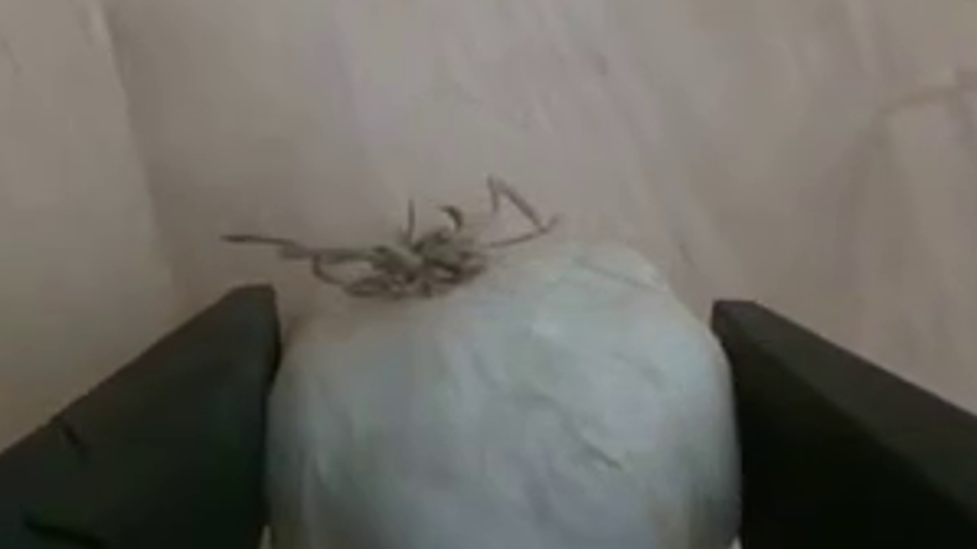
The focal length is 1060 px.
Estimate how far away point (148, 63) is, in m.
0.130
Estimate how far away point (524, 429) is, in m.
0.088
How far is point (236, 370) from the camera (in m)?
0.086
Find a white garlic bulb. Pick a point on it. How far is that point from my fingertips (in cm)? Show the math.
Where the fingertips would meet: pixel (515, 333), depth ≈ 10.9 cm
White garlic bulb: pixel (495, 442), depth ≈ 8.7 cm
Ahead = object depth - fingertip depth = 8.7 - 10.9 = -2.2 cm
Right of the fingertips ≈ -0.4 cm
Down from the fingertips ≈ 0.5 cm
Straight-line distance = √(ahead² + right² + down²) = √((-2.2)² + (-0.4)² + 0.5²) = 2.3 cm
